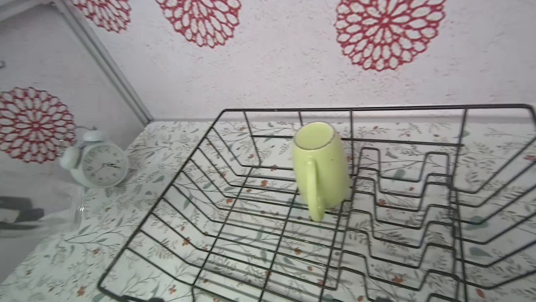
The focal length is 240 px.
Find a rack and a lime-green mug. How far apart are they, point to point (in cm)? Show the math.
Rack: at (453, 234), depth ≈ 32.8 cm
Lime-green mug: at (320, 165), depth ≈ 33.5 cm
Difference across the image ≈ 19.8 cm
Depth difference = 33.5 - 32.8 = 0.7 cm
Distance = √(difference across the image² + depth difference²) = √(19.8² + 0.7²) = 19.8 cm
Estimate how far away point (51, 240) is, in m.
0.565
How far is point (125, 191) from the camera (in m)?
0.605
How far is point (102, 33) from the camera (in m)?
0.660
